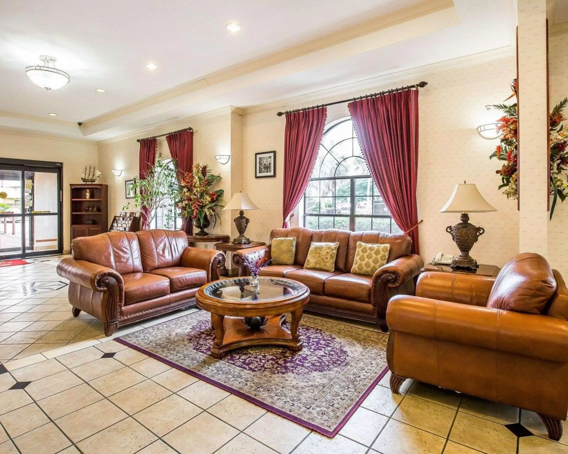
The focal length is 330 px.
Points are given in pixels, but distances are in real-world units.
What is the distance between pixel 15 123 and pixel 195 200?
4.80m

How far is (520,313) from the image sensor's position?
1.89 m

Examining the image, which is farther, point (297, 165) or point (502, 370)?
point (297, 165)

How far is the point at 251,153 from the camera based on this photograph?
6008 mm

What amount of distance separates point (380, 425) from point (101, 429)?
1.63 m

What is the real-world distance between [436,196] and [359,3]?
7.68 ft

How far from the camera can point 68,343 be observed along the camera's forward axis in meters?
3.21

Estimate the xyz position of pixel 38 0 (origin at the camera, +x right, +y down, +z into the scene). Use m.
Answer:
(-2.36, -2.18, 3.21)

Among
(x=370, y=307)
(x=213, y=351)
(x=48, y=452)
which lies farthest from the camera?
(x=370, y=307)

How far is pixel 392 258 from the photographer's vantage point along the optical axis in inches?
159

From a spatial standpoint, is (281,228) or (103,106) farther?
(103,106)

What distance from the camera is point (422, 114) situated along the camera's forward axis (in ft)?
13.9

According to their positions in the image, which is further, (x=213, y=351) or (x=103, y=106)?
(x=103, y=106)

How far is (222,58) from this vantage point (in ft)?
14.9

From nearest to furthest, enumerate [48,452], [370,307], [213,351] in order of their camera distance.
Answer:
[48,452] < [213,351] < [370,307]

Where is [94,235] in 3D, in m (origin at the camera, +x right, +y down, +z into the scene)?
(-2.32, 0.11, 4.10)

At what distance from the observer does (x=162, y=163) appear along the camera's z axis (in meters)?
7.17

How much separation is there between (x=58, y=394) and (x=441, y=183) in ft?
14.2

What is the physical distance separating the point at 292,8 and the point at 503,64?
2.42 meters

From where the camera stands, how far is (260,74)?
4664 mm

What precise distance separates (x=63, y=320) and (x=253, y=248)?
2416mm

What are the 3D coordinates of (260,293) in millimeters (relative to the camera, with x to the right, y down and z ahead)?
(-225, 628, 3162)

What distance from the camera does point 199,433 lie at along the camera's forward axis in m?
1.92
